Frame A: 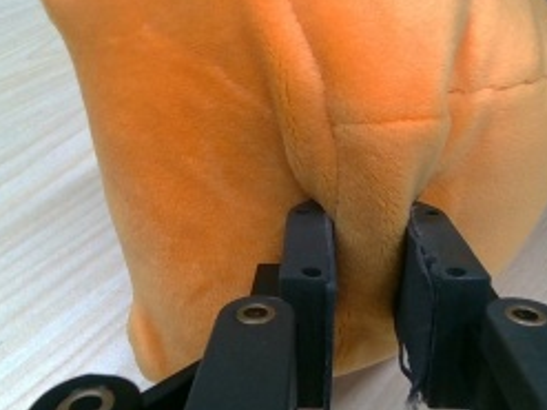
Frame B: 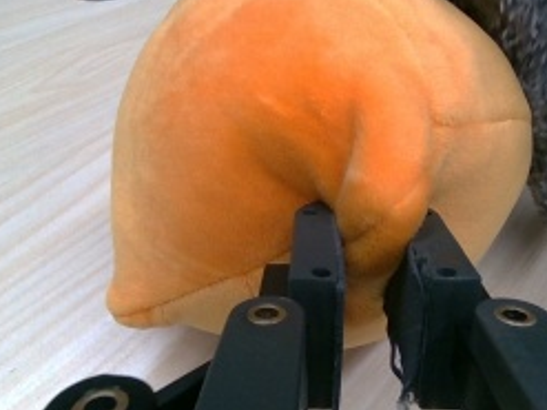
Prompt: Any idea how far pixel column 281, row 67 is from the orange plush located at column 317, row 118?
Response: 12 millimeters

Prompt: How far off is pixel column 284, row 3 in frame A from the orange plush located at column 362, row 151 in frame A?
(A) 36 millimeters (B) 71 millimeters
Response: (A) 36 millimeters

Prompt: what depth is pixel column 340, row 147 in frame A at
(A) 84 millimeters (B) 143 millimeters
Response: (A) 84 millimeters

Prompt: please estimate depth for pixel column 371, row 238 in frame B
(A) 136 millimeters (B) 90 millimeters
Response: (B) 90 millimeters

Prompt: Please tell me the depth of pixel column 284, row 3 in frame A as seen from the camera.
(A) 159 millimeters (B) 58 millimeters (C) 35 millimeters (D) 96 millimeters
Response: (D) 96 millimeters

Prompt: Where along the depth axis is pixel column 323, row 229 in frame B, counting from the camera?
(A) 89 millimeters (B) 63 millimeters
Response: (A) 89 millimeters

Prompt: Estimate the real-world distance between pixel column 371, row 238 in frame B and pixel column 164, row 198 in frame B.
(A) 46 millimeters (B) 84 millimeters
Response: (A) 46 millimeters

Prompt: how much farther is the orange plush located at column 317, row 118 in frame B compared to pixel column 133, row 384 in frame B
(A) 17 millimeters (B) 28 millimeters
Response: (B) 28 millimeters

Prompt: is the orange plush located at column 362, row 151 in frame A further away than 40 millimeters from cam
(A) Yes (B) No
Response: (A) Yes

